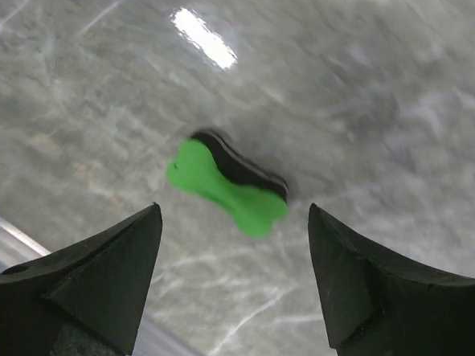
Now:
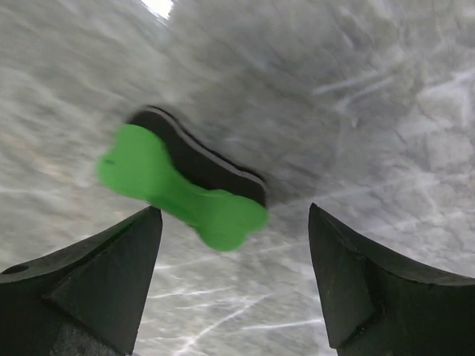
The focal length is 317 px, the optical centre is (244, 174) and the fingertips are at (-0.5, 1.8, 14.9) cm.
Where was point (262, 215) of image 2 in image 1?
[284, 212]
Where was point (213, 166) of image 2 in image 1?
[247, 172]
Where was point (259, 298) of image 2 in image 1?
[288, 290]
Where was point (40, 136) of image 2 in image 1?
[129, 152]
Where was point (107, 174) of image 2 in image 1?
[172, 174]
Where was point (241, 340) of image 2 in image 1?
[275, 332]
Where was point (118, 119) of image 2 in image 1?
[182, 138]
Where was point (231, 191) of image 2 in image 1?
[261, 191]
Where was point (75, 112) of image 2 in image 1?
[154, 134]
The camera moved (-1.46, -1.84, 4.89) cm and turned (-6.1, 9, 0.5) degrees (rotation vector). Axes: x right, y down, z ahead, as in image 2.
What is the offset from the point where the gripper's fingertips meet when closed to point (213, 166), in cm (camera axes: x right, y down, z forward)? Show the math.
Match in image 1: (247, 172)
Lens distortion: small
Without the rotation = (247, 172) rotated by (6.1, -9, -0.5) degrees = (197, 138)
Parallax in y = 138 − 166 = -28 px
Pixels from centre = 138 − 174 = -36 px
Depth = (focal length × move down − pixels from centre × move ahead) ÷ parallax = (317 × (-1.84) − (-36) × 4.89) ÷ (-28) = (-583.28 − (-176.04)) ÷ (-28) = -407.24 ÷ (-28) = 14.5 cm
Right of the camera = (x − centre x) × depth ÷ focal length = (213 − 244) × 14.5 ÷ 317 = -1.4 cm
Down from the camera = (y − centre y) × depth ÷ focal length = (166 − 174) × 14.5 ÷ 317 = -0.4 cm
Offset = (right, down, depth) − fingertips = (-1.4, -0.4, 14.5) − (-0.5, 1.8, 14.9) = (-0.9, -2.2, -0.4) cm
Is that point where the fingertips would close? maybe
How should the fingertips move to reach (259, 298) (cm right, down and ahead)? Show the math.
Match in image 1: (288, 290)
Lens distortion: small
Without the rotation = (288, 290) rotated by (6.1, -9, -0.5) degrees = (238, 252)
Parallax in y = 252 − 298 = -46 px
Pixels from centre = 252 − 174 = 78 px
Depth = (focal length × move down − pixels from centre × move ahead) ÷ parallax = (317 × (-1.84) − 78 × 4.89) ÷ (-46) = (-583.28 − 381.42) ÷ (-46) = -964.7 ÷ (-46) = 21.0 cm
Right of the camera = (x − centre x) × depth ÷ focal length = (259 − 244) × 21.0 ÷ 317 = 1.0 cm
Down from the camera = (y − centre y) × depth ÷ focal length = (298 − 174) × 21.0 ÷ 317 = 8.2 cm
Offset = (right, down, depth) − fingertips = (1.0, 8.2, 21.0) − (-0.5, 1.8, 14.9) = (1.5, 6.4, 6.1) cm
Is that point where the fingertips would close? no
